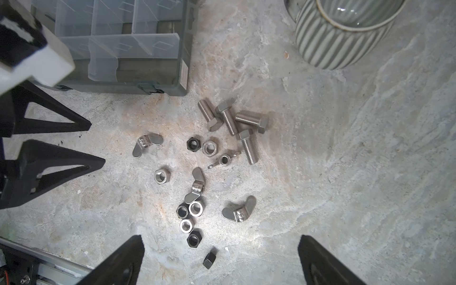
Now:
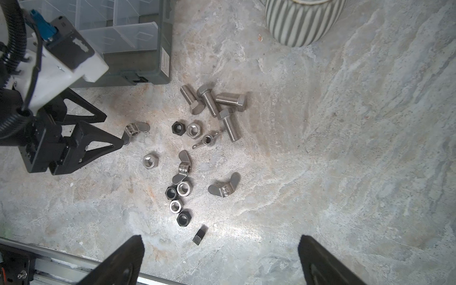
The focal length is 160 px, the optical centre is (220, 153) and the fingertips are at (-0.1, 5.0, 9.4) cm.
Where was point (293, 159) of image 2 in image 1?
[314, 187]
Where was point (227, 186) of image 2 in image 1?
[242, 210]
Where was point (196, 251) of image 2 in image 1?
[205, 273]
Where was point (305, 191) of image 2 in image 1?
[324, 222]
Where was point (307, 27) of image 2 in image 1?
[344, 52]
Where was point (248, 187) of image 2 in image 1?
[264, 212]
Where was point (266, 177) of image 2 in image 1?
[284, 204]
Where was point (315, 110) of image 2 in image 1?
[341, 137]
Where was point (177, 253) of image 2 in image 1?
[185, 273]
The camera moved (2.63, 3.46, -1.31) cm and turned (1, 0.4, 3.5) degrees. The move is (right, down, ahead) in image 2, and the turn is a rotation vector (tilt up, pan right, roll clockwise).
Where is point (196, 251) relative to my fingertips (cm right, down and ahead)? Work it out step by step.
Match in image 1: (205, 273)
Lens distortion: small
With the camera's turn undone = (205, 273) rotated by (-1, -0.4, -3.5) degrees = (211, 278)
Parallax in y = 278 - 251 = 27 px
Pixels from centre = 278 - 153 = 125 px
Depth = (focal length * move down - pixels from centre * move ahead) / parallax = (160 * 3.46 - 125 * (-1.31)) / 27 = (553.6 - (-163.75)) / 27 = 717.35 / 27 = 26.6 cm
Right of the camera: about -3.8 cm
Down from the camera: about 15.2 cm
Offset = (right, down, depth) - fingertips = (-3.8, 15.2, 26.6) - (-0.1, 5.0, 9.4) = (-3.7, 10.2, 17.2) cm
If I closed now, would that point be between the fingertips? no
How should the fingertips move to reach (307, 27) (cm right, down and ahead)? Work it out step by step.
Match in image 1: (344, 52)
Lens distortion: small
With the camera's turn undone = (344, 52) rotated by (-1, -0.4, -3.5) degrees = (335, 49)
Parallax in x = 335 - 307 = 28 px
Pixels from centre = 335 - 220 = 115 px
Depth = (focal length * move right - pixels from centre * move ahead) / parallax = (160 * 2.63 - 115 * (-1.31)) / 28 = (420.8 - (-150.65)) / 28 = 571.45 / 28 = 20.4 cm
Right of the camera: about 11.1 cm
Down from the camera: about -15.0 cm
Offset = (right, down, depth) - fingertips = (11.1, -15.0, 20.4) - (-0.1, 5.0, 9.4) = (11.2, -20.0, 11.0) cm
If I closed now, would that point be between the fingertips? no
